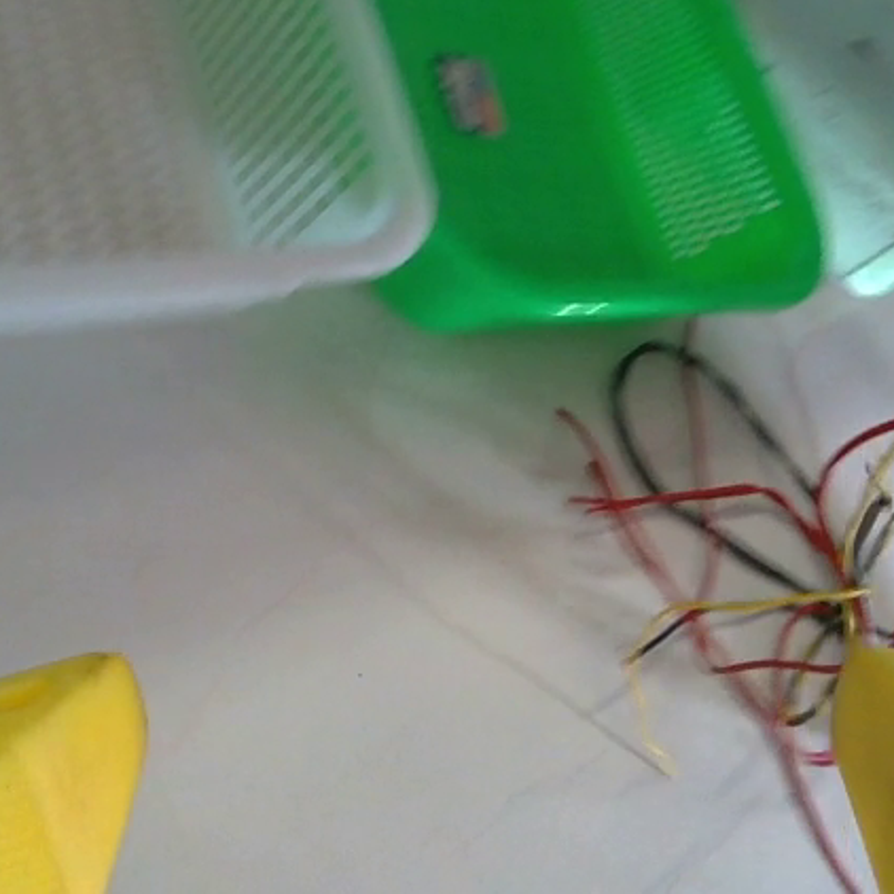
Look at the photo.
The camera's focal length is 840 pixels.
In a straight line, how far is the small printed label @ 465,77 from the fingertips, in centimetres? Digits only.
45.0

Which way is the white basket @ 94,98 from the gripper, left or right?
left

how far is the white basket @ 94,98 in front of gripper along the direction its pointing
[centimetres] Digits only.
30.9

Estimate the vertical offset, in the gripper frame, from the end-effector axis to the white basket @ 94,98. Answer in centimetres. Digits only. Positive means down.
-2.8

